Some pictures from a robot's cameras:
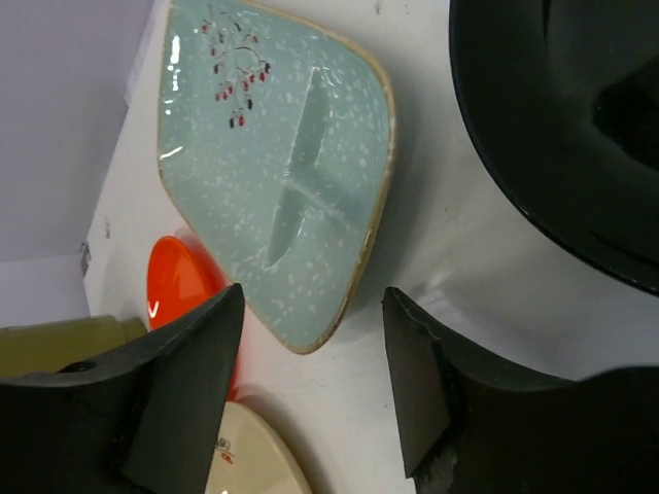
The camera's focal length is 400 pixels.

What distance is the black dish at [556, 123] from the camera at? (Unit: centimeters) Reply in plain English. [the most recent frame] The black dish at [556, 123] appears at a camera distance of 10.5 centimetres.
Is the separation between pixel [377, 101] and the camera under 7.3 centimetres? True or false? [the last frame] false
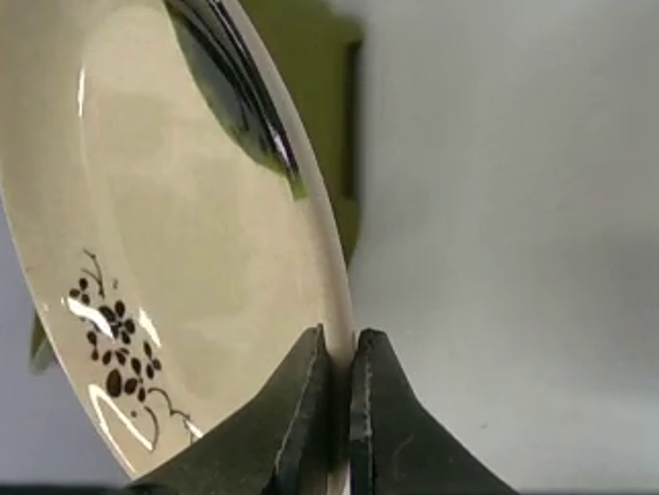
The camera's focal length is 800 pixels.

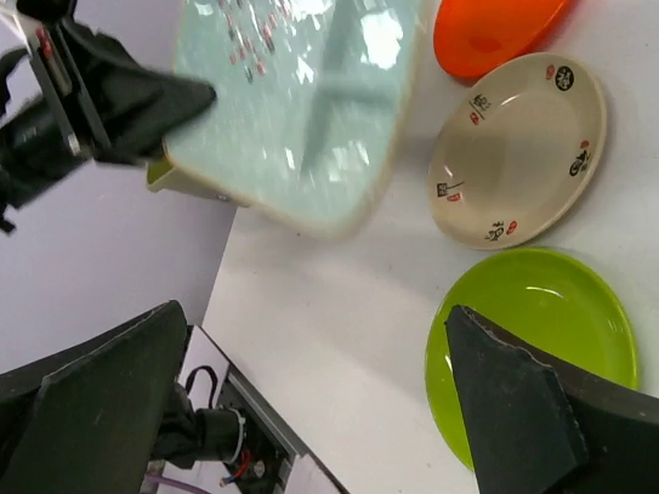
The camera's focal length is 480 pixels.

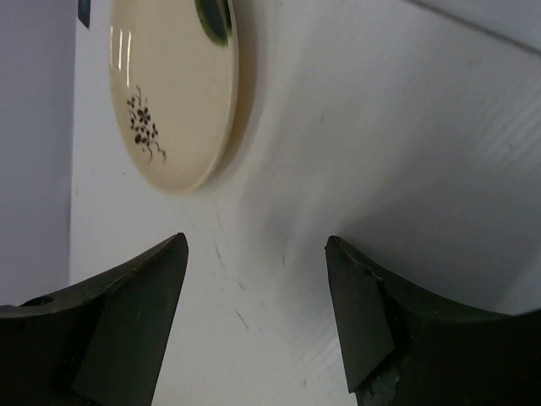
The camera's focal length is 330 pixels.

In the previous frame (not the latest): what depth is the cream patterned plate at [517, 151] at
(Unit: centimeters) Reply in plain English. The distance from the camera to the cream patterned plate at [517, 151] comes out to 35.8 centimetres.
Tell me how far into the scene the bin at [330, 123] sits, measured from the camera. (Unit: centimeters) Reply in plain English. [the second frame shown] The bin at [330, 123] is at a depth of 55.1 centimetres.
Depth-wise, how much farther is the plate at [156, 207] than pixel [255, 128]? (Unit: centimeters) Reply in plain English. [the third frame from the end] The additional distance from the camera to the plate at [156, 207], beyond pixel [255, 128], is 5.4 centimetres.
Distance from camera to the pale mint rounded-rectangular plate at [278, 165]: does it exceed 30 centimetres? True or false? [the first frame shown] false
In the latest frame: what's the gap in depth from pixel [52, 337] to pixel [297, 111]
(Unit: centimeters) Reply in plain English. The distance from the camera to pixel [297, 111] exceeds that to pixel [52, 337] by 9.4 centimetres.
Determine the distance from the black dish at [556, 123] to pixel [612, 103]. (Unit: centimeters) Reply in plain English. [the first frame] The actual distance between the black dish at [556, 123] and pixel [612, 103] is close to 1.3 centimetres.
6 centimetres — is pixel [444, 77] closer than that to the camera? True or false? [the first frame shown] false
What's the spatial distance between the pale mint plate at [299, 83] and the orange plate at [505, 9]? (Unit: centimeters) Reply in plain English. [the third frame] The pale mint plate at [299, 83] and the orange plate at [505, 9] are 25.4 centimetres apart.
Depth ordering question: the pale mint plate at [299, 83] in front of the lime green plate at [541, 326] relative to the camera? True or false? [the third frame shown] true
